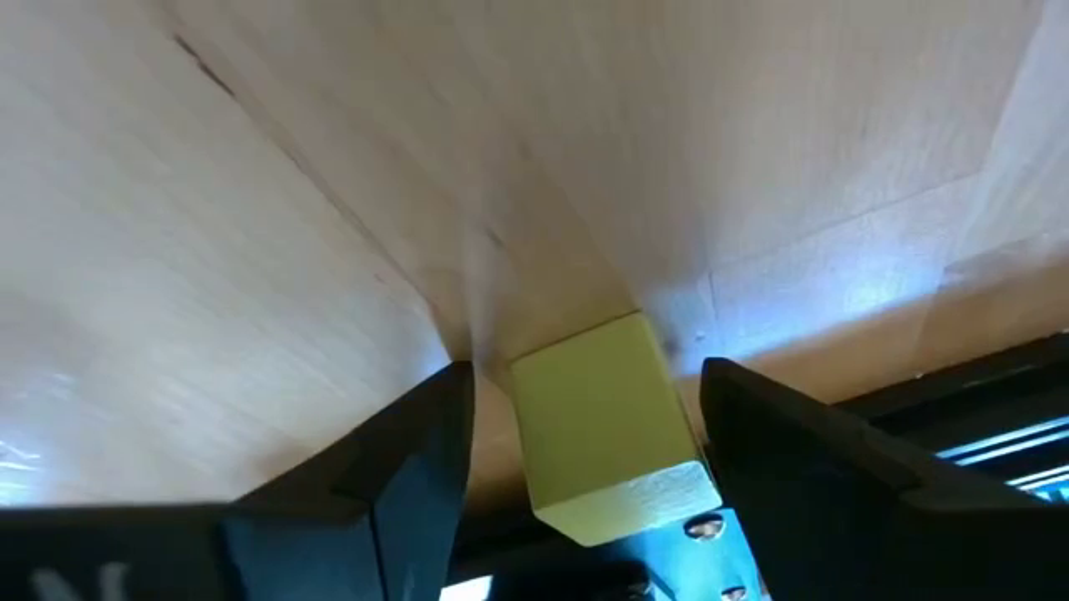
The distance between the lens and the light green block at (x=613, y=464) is 3.4in.
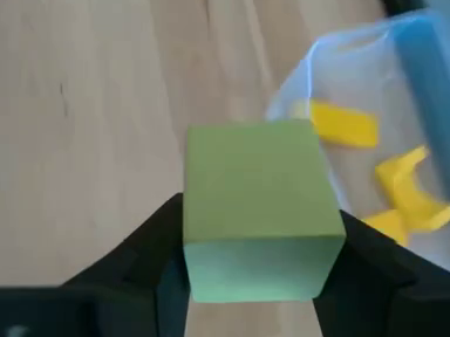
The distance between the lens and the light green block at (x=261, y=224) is 2.9in.
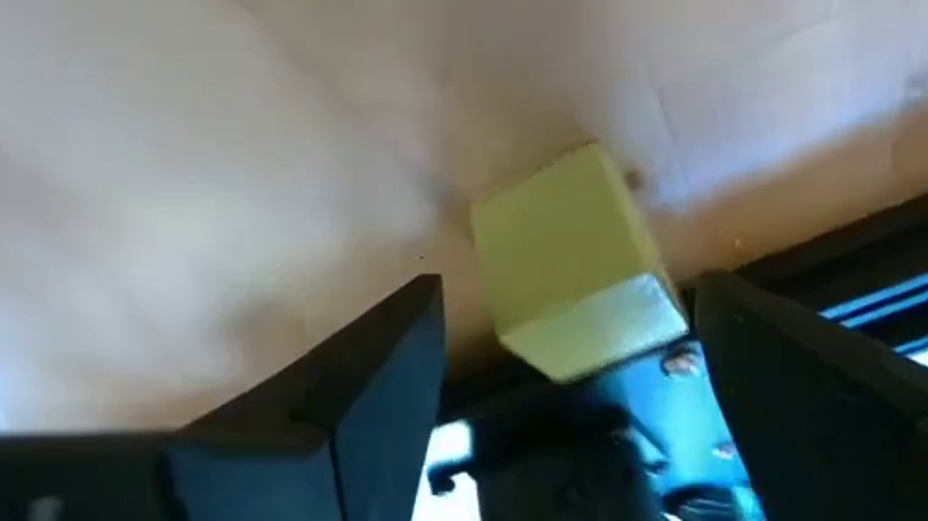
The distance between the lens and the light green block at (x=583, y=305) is 4.0in.
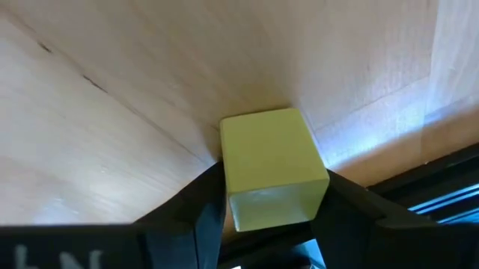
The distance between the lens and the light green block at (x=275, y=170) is 2.9in.
